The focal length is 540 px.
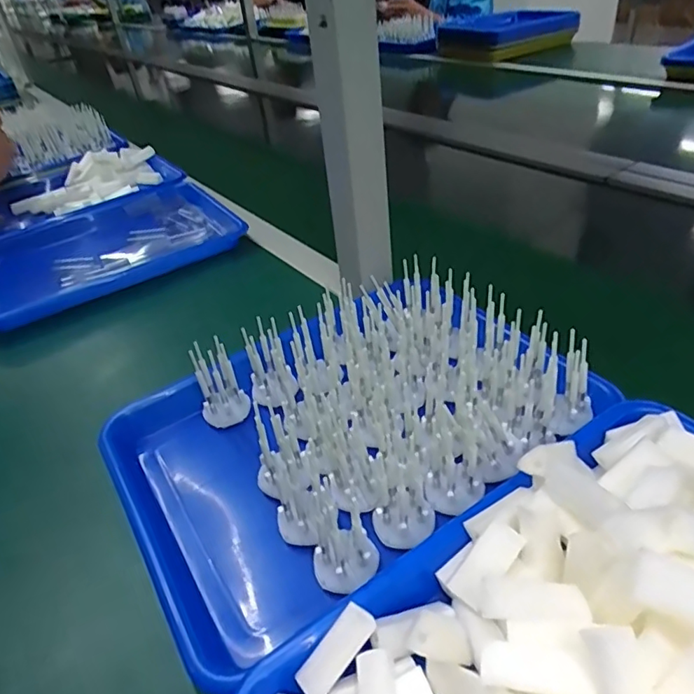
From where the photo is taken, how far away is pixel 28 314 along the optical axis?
60.5cm

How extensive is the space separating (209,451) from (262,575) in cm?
12.3

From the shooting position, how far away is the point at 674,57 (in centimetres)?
114.7

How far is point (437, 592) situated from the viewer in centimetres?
30.6

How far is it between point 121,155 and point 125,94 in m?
1.214

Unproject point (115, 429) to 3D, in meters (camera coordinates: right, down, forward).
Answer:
(-0.184, 0.065, 0.427)

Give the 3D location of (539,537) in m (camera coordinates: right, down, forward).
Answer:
(0.101, 0.100, 0.288)

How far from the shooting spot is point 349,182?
48.6cm

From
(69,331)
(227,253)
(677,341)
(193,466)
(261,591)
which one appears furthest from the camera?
(677,341)

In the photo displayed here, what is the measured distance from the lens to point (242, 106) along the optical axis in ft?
7.715

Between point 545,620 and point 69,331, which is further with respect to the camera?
point 69,331

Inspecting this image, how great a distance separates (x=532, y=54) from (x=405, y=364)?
1.412 metres

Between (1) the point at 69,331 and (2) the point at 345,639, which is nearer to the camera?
(2) the point at 345,639

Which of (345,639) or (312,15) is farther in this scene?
(312,15)

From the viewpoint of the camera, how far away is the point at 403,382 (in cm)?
43.0

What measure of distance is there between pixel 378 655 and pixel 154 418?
26.6 centimetres

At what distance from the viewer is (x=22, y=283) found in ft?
2.418

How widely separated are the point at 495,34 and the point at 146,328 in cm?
129.0

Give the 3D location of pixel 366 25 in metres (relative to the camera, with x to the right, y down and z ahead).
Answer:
(0.015, -0.245, 0.413)

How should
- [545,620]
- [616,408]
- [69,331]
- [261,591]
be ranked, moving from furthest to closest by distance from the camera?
[69,331] > [616,408] > [261,591] > [545,620]

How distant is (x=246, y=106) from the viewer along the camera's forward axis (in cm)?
238.7

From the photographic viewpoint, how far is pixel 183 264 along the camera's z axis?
0.675 meters

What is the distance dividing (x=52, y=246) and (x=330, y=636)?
72.2cm
